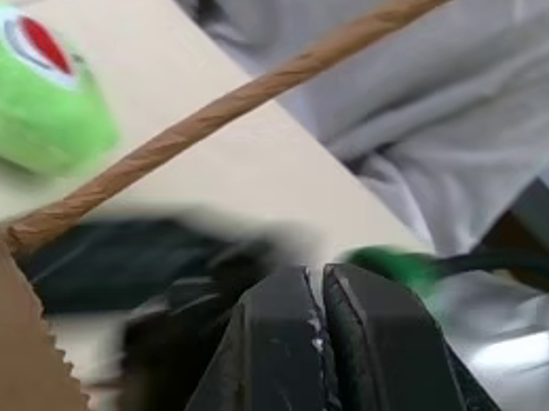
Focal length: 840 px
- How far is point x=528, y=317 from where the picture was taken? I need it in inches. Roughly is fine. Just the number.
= 9
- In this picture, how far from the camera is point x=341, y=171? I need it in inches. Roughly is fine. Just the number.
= 27
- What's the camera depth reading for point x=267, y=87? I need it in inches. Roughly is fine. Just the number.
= 5
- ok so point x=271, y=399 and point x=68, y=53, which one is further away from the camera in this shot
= point x=68, y=53
